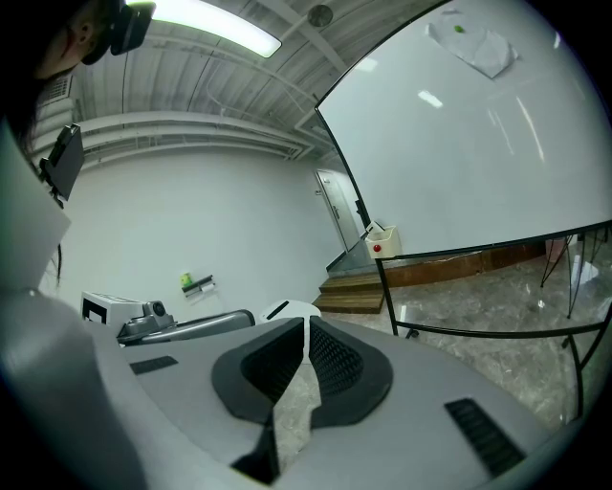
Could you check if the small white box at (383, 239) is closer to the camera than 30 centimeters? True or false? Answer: false
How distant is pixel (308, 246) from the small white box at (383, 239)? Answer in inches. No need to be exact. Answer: about 69 inches
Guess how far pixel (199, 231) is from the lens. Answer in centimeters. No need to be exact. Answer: about 119 centimeters
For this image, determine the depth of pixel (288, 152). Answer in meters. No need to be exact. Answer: about 2.33 meters
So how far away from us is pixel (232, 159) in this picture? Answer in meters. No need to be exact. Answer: about 1.63 meters
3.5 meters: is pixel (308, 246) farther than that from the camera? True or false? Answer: false
